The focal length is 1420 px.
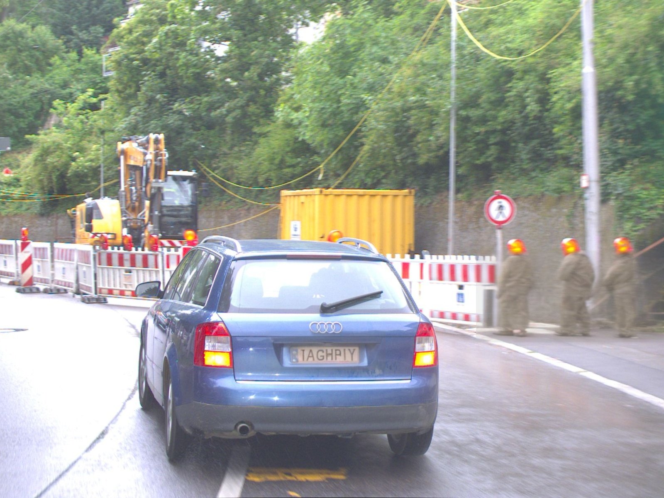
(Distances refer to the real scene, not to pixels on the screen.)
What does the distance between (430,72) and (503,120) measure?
11.2ft

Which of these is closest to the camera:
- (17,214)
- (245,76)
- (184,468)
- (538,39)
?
(184,468)

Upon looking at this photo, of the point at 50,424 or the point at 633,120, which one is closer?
the point at 50,424

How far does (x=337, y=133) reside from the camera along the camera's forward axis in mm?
35849

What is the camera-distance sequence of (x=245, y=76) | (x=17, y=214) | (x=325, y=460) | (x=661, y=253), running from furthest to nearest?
(x=17, y=214) → (x=245, y=76) → (x=661, y=253) → (x=325, y=460)

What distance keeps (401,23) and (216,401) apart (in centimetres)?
2717

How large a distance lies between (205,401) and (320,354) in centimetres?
74

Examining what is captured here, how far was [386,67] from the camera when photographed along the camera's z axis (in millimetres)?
31664

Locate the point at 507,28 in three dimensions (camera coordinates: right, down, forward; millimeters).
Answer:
(3281, -4099, 26548)

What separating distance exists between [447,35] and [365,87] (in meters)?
2.49

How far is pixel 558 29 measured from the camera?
24.4 metres

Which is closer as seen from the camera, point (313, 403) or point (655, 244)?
point (313, 403)

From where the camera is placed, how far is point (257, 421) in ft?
26.2

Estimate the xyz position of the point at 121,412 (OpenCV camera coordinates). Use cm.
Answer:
(-171, 131, 1151)

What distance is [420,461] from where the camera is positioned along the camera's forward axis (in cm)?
866

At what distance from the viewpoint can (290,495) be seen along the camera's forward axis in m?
8.03

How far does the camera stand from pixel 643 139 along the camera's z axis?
72.7ft

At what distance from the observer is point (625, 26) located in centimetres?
2313

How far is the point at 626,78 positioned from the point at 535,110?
14.8 ft

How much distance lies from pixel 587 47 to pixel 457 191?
290 inches

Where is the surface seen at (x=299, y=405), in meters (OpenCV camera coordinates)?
(-0.18, 0.87, 7.96)

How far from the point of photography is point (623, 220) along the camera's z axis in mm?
22067
